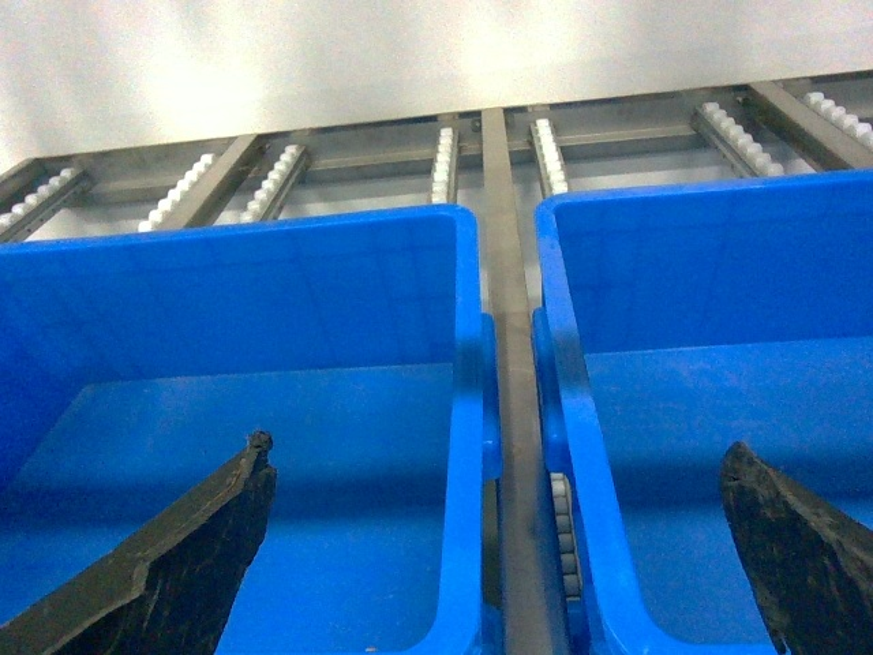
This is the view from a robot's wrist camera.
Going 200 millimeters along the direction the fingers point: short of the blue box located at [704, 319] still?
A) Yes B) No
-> A) Yes
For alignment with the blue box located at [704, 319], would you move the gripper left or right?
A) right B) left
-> A) right
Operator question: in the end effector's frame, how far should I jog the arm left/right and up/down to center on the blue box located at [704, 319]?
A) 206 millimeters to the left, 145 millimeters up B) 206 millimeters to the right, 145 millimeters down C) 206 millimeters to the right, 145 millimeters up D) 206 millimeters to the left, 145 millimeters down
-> B) 206 millimeters to the right, 145 millimeters down
